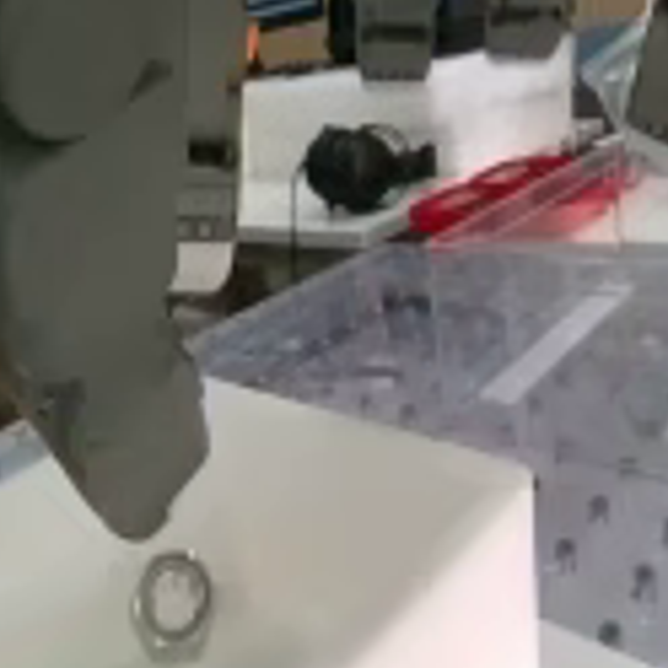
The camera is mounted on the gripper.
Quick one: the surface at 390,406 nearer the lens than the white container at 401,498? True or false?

false

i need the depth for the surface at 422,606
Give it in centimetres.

approx. 11.5 cm

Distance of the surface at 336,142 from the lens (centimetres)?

approx. 102.7 cm

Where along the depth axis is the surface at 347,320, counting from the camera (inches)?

approx. 17.4 in

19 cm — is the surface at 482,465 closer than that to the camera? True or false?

true

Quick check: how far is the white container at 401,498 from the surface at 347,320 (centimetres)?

approx. 30.5 cm

